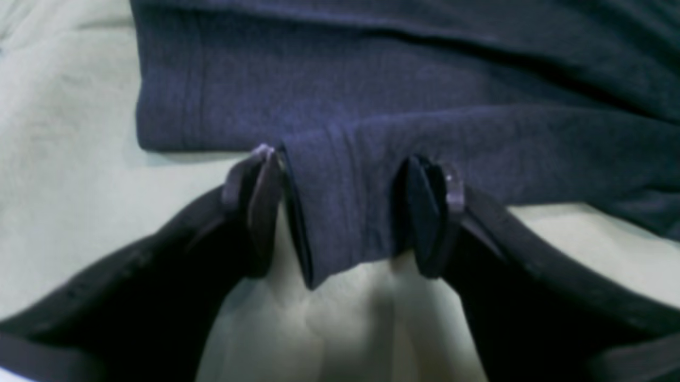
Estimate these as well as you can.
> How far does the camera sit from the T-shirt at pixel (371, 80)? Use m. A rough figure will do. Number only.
0.13
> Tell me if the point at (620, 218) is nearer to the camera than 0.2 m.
Yes
